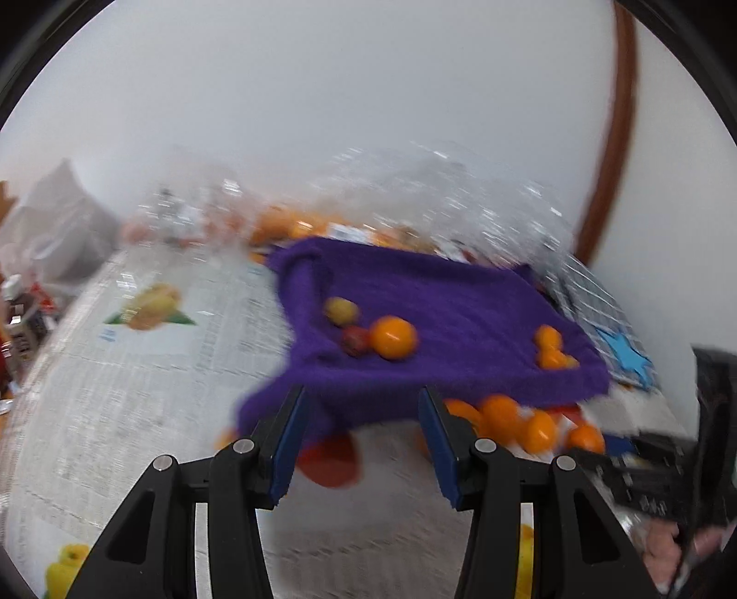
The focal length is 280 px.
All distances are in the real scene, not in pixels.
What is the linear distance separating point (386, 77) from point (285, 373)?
0.465m

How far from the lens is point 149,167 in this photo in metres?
0.320

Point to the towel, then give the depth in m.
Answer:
[437,299], 0.330 m

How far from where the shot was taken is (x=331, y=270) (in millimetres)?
310

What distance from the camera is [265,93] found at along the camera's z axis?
1.022 feet

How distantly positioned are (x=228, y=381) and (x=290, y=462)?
0.115 metres

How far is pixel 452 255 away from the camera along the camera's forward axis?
1.286ft

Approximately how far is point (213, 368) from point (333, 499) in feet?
0.392

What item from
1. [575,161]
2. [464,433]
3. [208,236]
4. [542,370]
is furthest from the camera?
[575,161]

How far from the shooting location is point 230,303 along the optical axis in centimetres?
24.0

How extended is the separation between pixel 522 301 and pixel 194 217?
443mm

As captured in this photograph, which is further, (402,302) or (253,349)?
(402,302)

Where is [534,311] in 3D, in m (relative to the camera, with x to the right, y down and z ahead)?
(0.240, -0.010, 0.348)

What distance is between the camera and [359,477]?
0.143 m

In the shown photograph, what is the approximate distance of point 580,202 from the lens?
0.539 meters

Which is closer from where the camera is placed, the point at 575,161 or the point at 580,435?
the point at 580,435

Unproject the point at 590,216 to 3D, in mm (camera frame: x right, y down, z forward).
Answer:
(607, -273, 538)

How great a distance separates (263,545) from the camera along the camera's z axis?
0.321 ft
